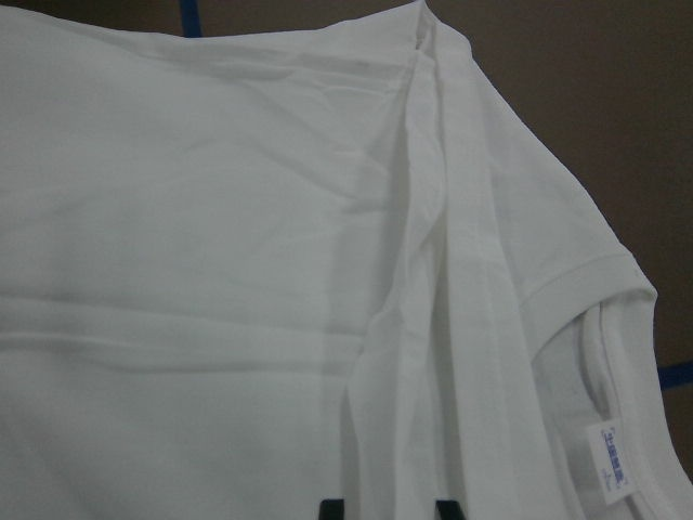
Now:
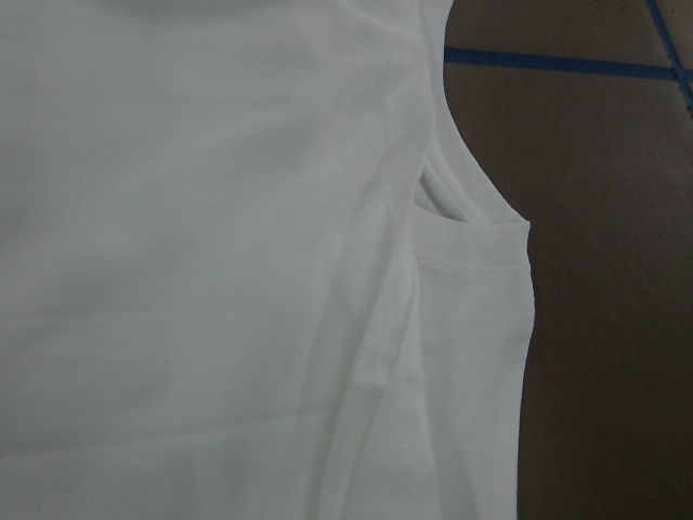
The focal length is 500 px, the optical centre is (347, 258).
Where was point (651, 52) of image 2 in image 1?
out of view
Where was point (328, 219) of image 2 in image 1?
out of view
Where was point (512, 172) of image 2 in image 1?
out of view
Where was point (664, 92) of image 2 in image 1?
out of view
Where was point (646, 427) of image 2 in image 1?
out of view
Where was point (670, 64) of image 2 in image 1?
out of view
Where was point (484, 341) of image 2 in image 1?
out of view
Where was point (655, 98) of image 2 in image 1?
out of view
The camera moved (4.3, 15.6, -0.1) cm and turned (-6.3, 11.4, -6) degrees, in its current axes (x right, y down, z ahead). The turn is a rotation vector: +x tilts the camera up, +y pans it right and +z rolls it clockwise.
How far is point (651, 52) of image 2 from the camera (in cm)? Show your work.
Match in image 1: out of view, so can't triangulate
Depth by eye ≈ 34.5 cm
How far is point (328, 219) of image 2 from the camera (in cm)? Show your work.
Match in image 1: out of view, so can't triangulate
Depth by eye ≈ 20.7 cm
